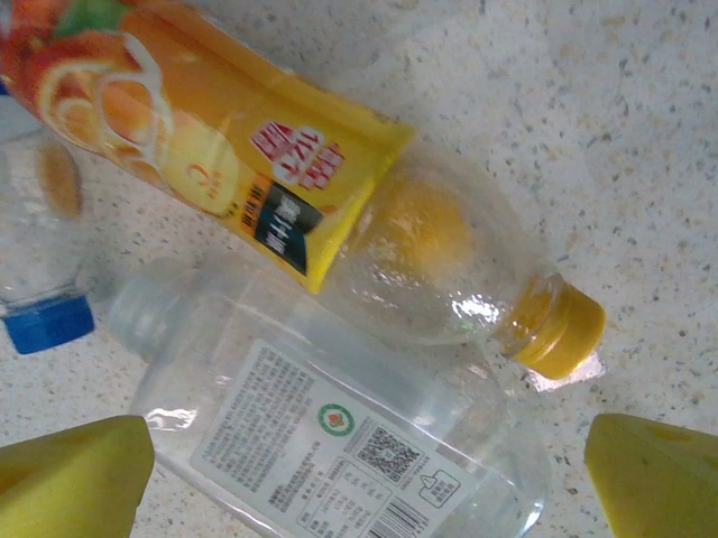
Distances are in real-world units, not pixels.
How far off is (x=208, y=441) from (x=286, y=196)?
9.5 centimetres

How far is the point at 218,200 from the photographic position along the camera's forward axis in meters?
0.132

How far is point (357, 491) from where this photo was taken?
149 millimetres

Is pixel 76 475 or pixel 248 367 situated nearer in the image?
pixel 76 475

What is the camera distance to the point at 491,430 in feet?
0.473

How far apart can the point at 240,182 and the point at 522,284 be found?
0.089 metres

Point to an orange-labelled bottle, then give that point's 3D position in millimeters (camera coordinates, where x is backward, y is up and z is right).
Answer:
(270,181), at (-123, 26, -25)

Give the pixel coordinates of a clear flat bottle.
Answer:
[338, 443]

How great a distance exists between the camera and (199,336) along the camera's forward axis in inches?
5.86

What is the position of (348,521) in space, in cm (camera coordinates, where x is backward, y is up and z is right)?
(-15.2, -8.6, -0.4)

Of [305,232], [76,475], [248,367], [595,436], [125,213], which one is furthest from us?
[125,213]

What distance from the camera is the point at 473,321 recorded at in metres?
0.135

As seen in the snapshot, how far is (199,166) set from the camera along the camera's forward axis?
0.129 meters

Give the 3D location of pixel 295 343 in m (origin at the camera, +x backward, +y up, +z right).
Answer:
(-0.143, -0.023, -0.021)

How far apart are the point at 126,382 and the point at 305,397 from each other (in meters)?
0.129

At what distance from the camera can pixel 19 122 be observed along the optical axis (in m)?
0.192

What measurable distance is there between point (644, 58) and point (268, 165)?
0.134m

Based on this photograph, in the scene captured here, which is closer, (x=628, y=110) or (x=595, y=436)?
(x=595, y=436)

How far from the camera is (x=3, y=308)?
18.0 cm
